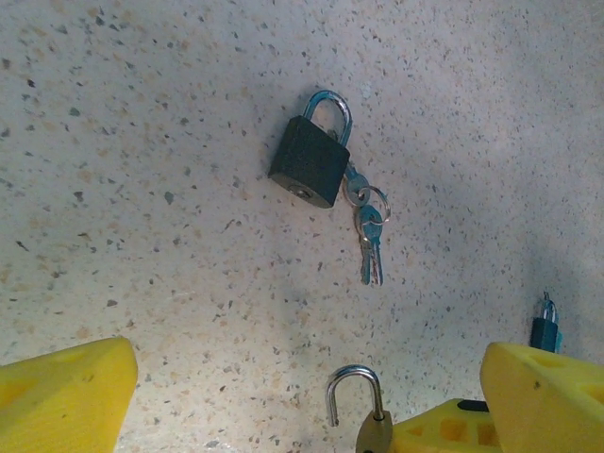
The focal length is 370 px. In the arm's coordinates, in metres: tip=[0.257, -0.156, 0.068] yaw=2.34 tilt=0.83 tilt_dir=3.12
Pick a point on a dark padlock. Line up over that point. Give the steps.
Dark padlock: at (309, 164)
Spot straight below the gripper: (215, 325)
Offset right in the picture ~ 0.034 m
Offset up in the picture ~ 0.063 m
Picture right, in the arm's axes = (cos(yaw), sin(yaw)) = (cos(2.34), sin(2.34)) = (-0.696, 0.718)
Picture up, in the arm's axes = (-sin(yaw), cos(yaw)) = (-0.718, -0.696)
Move = offset right * picture right + offset up * picture up = 0.034 * (-0.696, 0.718) + 0.063 * (-0.718, -0.696) = (-0.069, -0.019) m
New position = tip + move = (0.257, -0.156) + (-0.069, -0.019) = (0.188, -0.175) m
Length of the move = sqrt((-0.069)**2 + (-0.019)**2) = 0.072 m
Lined up to begin with (within 0.02 m)? 0.072 >= 0.02, so no
